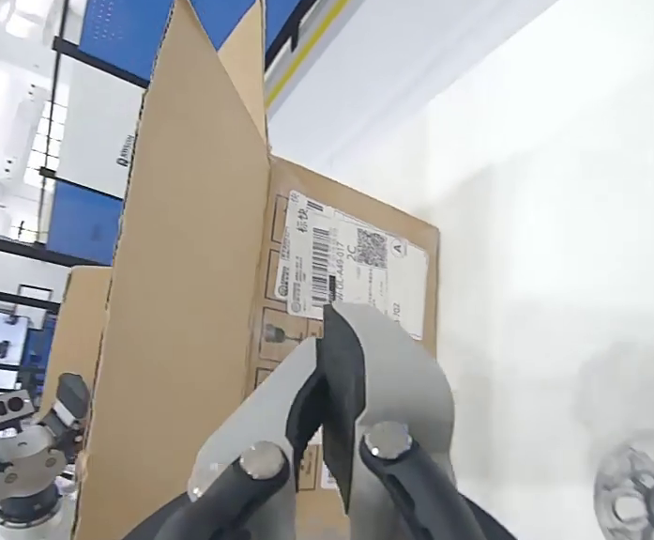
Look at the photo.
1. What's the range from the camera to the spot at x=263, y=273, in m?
0.278 m
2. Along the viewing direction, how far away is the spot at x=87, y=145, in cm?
323.8 cm
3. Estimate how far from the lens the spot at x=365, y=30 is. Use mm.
2016 mm
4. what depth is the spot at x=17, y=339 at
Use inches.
132.0 in
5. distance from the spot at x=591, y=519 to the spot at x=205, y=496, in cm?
24.4 cm
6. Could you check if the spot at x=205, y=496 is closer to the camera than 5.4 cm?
No
